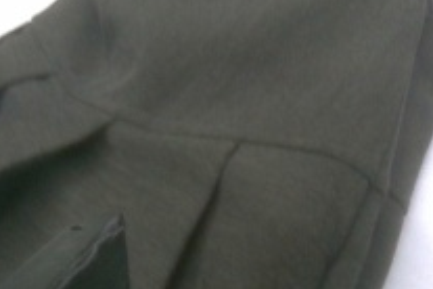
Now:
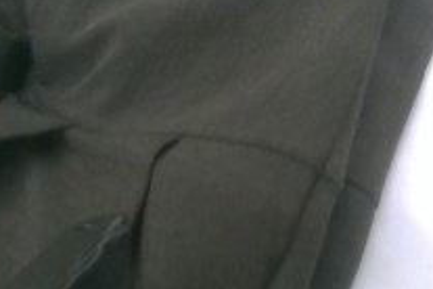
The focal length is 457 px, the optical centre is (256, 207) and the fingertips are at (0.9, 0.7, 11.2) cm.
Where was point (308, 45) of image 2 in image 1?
[355, 60]
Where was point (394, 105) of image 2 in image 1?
[419, 119]
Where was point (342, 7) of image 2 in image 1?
[385, 28]
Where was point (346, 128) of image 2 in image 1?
[392, 143]
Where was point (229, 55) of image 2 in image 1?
[276, 63]
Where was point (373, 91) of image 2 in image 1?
[407, 107]
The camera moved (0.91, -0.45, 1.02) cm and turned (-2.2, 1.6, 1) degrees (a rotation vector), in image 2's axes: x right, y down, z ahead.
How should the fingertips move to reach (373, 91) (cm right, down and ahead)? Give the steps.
In image 1: (407, 107)
Lens distortion: small, but the shift is too small to rely on once the turn is undone
Depth ≈ 18.6 cm
Right of the camera = (x − centre x) × depth ÷ focal length = (373 − 256) × 18.6 ÷ 457 = 4.8 cm
Down from the camera = (y − centre y) × depth ÷ focal length = (91 − 207) × 18.6 ÷ 457 = -4.7 cm
Offset = (right, down, depth) − fingertips = (4.8, -4.7, 18.6) − (0.9, 0.7, 11.2) = (3.9, -5.4, 7.4) cm
Would the fingertips close on that exact spot? no
